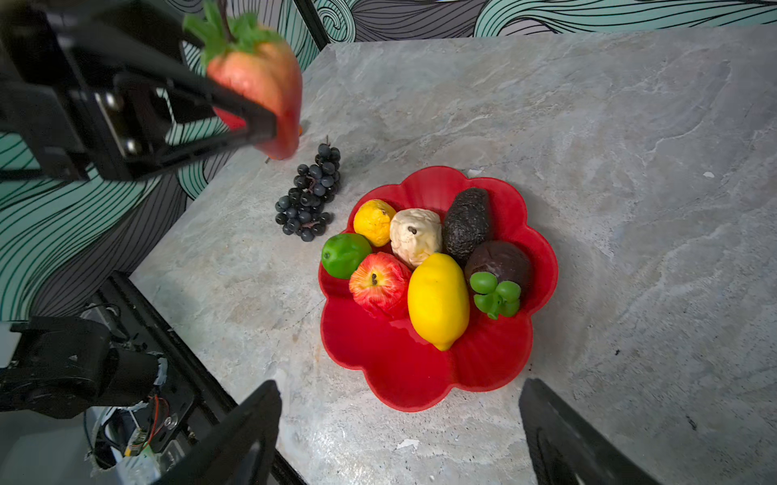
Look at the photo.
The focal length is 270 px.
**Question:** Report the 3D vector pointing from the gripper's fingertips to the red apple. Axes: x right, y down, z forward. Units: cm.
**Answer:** (-1.8, -0.6, 18.6)

